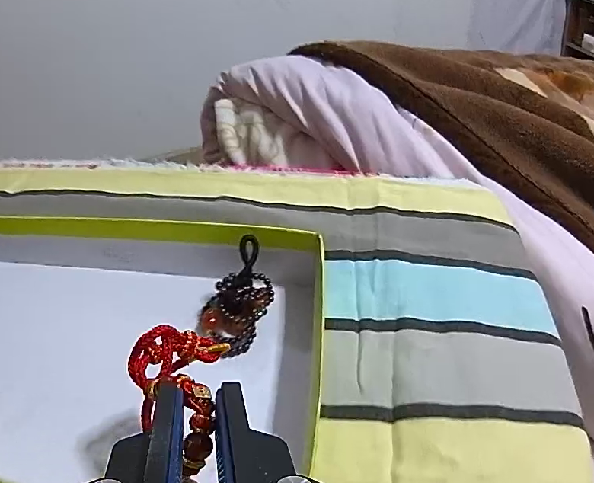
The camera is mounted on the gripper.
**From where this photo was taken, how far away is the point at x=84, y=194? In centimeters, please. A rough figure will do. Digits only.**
32

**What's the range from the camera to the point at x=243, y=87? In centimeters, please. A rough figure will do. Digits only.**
60

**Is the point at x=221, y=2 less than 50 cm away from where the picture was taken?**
Nope.

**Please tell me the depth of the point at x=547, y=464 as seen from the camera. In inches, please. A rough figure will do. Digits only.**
6

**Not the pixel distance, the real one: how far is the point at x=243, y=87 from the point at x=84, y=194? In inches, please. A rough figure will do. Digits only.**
14

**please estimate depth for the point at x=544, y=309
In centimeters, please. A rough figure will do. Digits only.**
24

